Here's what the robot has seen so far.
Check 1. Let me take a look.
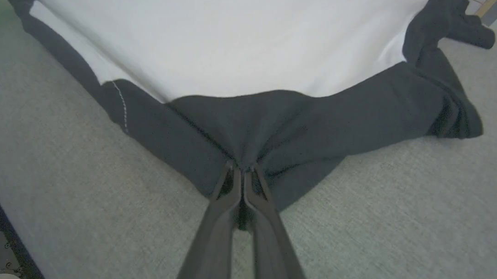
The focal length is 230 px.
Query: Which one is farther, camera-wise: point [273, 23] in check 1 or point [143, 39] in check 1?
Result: I'd go with point [273, 23] in check 1.
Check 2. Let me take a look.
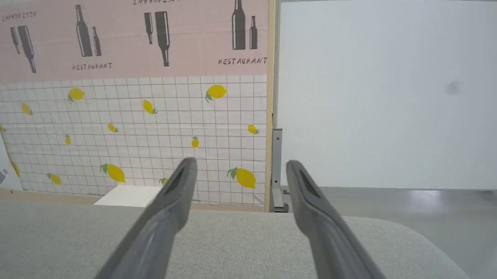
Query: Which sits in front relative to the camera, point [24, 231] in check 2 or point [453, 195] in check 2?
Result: Point [24, 231] in check 2 is nearer.
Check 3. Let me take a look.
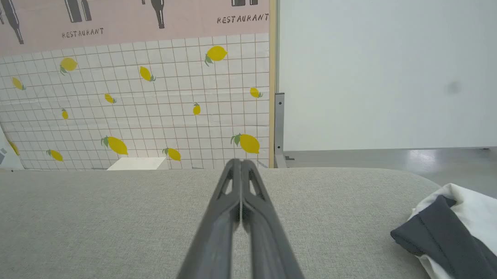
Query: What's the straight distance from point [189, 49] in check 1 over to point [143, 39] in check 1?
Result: 42 millimeters
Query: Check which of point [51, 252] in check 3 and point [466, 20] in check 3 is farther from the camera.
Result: My answer is point [466, 20] in check 3.
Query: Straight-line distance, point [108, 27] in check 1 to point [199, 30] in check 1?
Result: Close to 83 millimeters.
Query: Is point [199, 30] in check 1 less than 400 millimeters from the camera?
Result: yes
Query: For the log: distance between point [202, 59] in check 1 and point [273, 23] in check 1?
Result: Around 89 millimeters, point to point.
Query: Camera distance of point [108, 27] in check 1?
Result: Estimated at 195 millimeters.
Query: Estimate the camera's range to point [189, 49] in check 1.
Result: I'd say 206 millimeters.
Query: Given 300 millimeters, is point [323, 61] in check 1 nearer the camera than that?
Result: yes
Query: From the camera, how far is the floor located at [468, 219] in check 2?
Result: Around 1047 millimeters.
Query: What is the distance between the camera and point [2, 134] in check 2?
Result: Point [2, 134] in check 2 sits about 991 millimeters away.
